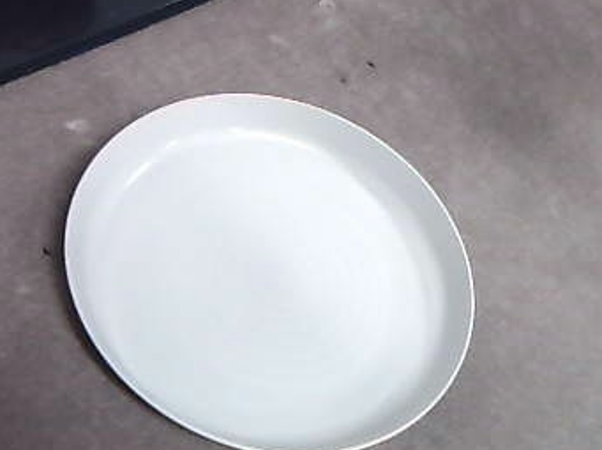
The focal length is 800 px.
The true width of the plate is 18.7 cm.
